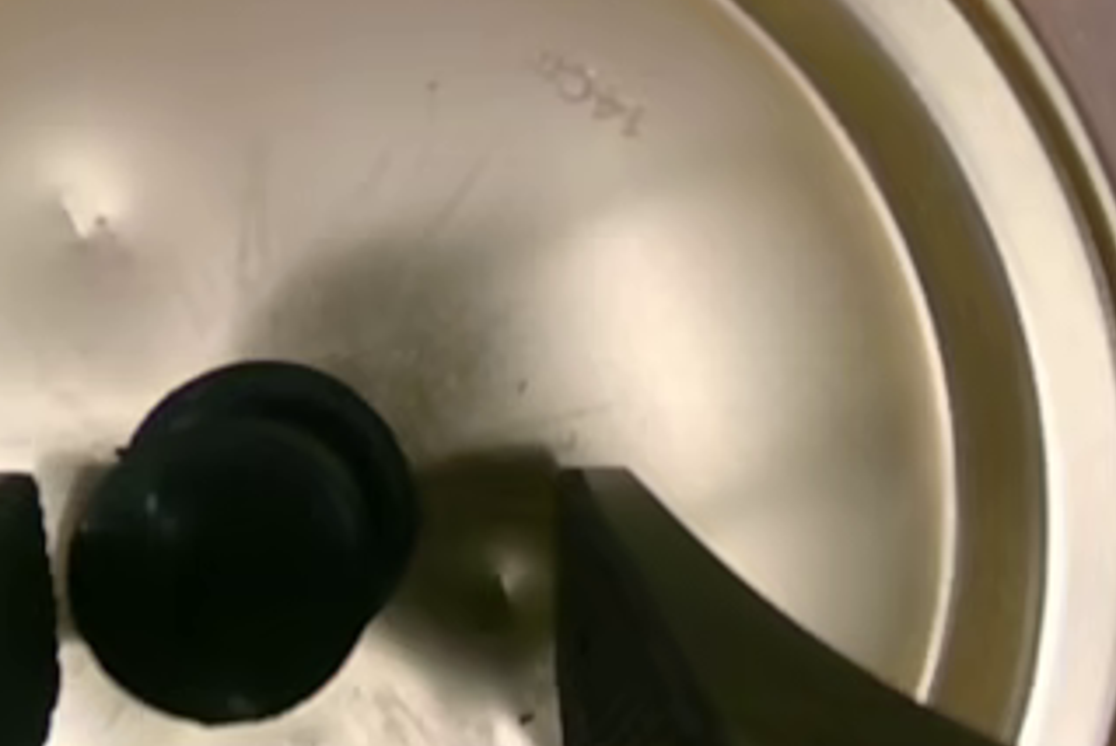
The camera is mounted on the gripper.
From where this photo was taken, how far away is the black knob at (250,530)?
10.3 cm

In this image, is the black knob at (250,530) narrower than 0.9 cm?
Nope

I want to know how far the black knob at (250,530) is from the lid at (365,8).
5.7 cm

